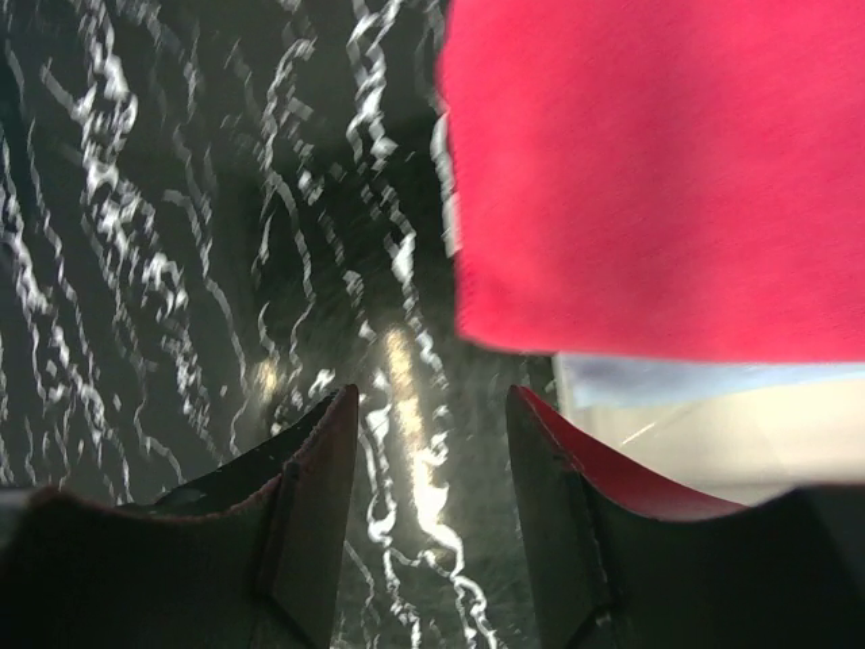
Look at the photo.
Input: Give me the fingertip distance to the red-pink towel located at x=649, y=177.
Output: 11.8 cm
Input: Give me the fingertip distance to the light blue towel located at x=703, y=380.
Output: 14.3 cm
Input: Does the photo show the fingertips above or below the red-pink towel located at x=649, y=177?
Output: below
